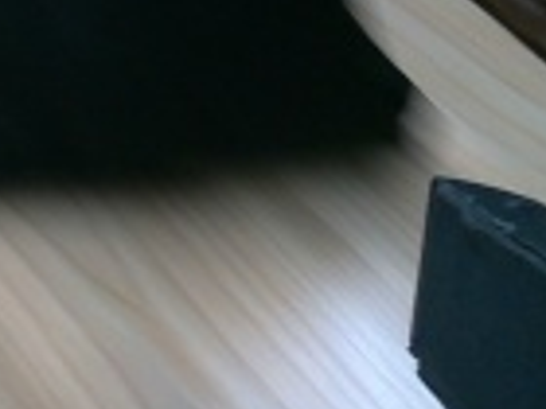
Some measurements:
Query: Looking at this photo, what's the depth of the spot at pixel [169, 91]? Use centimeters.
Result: 17.5 centimeters.
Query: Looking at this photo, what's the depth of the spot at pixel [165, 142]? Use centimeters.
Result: 16.8 centimeters.
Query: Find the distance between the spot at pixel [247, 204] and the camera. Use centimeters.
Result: 16.3 centimeters.
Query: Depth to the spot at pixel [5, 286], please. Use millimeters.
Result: 144 millimeters.
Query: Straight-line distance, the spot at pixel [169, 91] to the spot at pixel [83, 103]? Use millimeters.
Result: 18 millimeters.
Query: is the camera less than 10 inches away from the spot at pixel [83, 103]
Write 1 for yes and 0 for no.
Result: 1
